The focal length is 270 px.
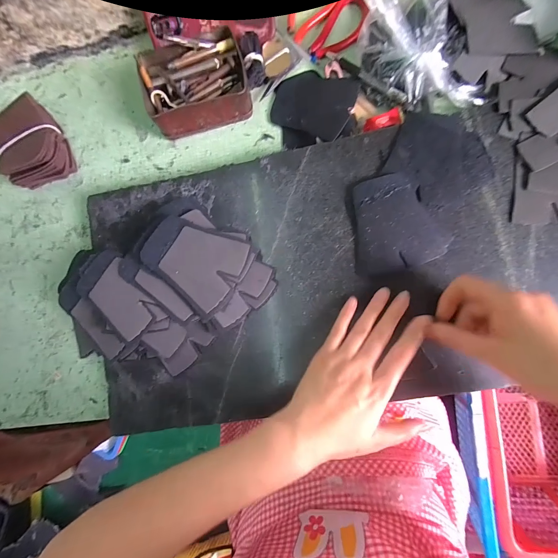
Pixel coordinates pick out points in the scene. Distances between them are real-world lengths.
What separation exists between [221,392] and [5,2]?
54.3 centimetres

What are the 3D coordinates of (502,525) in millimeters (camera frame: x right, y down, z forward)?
(341, 376, 407)

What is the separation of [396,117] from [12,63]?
21.95 inches

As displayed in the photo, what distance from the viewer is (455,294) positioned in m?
0.255

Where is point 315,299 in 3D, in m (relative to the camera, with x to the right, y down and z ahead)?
(0.041, 0.023, 0.302)

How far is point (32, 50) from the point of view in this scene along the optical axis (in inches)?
15.33

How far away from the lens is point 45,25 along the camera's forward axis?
0.359 meters

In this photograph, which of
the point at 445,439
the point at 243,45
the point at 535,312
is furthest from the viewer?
the point at 445,439

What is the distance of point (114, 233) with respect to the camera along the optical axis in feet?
1.091

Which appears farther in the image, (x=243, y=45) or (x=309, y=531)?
(x=243, y=45)

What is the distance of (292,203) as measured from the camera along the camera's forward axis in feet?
1.022

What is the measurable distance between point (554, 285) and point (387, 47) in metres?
0.307

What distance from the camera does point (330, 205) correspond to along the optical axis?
1.006 feet

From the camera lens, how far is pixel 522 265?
0.277 m

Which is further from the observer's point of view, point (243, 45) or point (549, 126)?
point (243, 45)

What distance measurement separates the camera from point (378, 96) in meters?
0.325

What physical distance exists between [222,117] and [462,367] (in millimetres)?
402

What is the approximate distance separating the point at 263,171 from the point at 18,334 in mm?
396

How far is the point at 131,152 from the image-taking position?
370 mm

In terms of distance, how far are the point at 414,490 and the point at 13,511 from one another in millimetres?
1570

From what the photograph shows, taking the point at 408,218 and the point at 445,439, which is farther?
the point at 445,439

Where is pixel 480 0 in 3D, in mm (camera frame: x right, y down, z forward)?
(218, -301, 289)

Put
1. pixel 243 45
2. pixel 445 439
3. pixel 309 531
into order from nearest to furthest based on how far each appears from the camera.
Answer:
pixel 309 531
pixel 243 45
pixel 445 439
